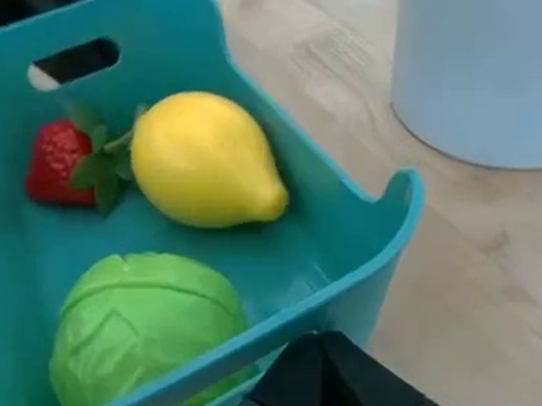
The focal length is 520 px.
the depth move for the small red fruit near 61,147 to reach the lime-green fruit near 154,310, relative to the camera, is closer
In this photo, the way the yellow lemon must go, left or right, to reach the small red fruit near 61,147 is left.
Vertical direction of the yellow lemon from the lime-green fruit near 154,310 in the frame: up
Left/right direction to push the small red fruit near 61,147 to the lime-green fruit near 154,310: right.
